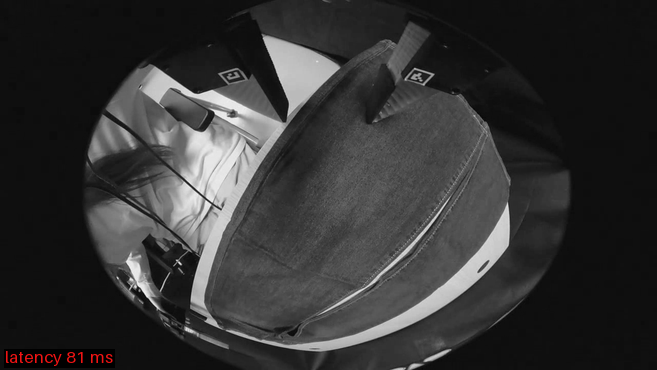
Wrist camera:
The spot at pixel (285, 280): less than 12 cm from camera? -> nope
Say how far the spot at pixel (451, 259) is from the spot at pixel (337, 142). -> 28.4 cm
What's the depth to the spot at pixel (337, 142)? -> 14.3 cm
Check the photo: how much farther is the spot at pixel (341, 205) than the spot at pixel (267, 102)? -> 5.4 cm
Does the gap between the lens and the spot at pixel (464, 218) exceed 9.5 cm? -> yep
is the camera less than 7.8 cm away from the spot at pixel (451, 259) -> nope
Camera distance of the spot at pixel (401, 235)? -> 16.8 cm
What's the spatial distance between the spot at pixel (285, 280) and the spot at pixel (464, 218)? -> 26.9 cm
